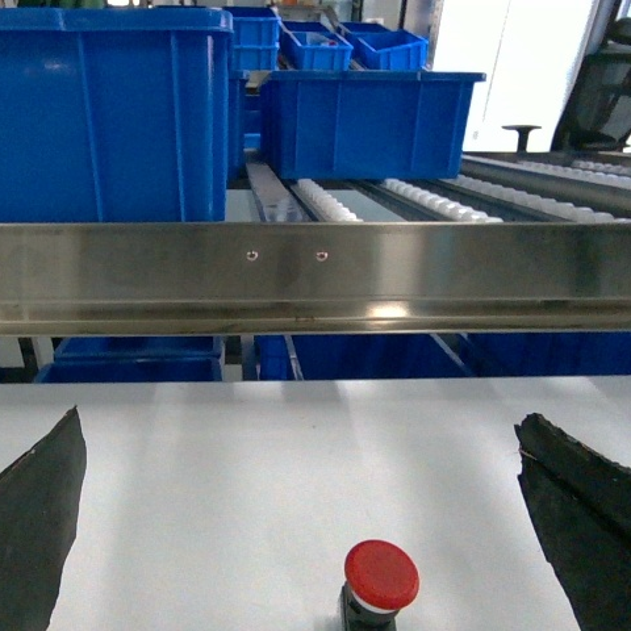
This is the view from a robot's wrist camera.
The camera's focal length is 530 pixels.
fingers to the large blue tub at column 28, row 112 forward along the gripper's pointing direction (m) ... 0.342
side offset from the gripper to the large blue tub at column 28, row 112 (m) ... left by 0.170
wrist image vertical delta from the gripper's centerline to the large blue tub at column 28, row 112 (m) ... up by 0.007
